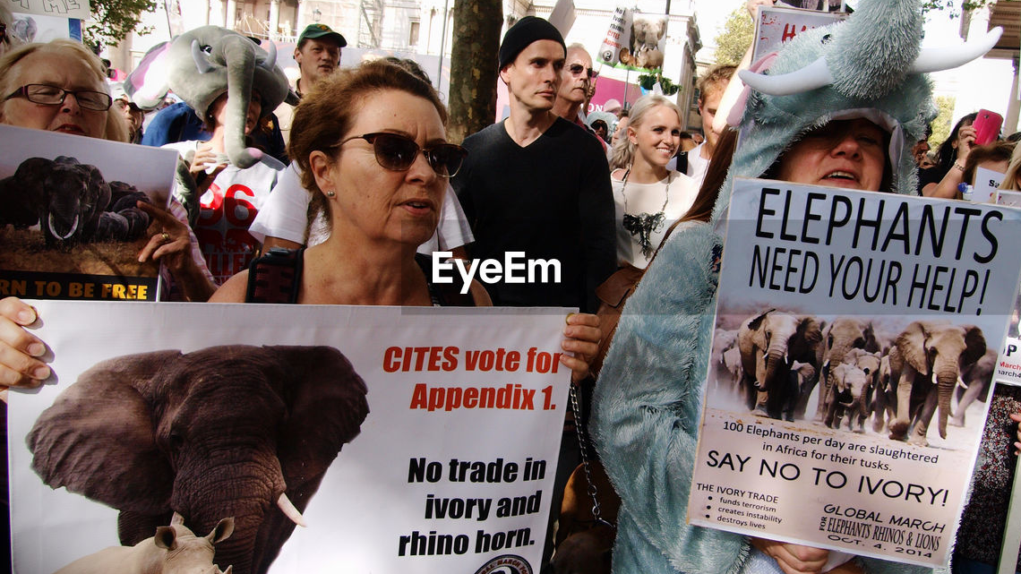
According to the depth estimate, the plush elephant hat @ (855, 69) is 105 centimeters from the camera.
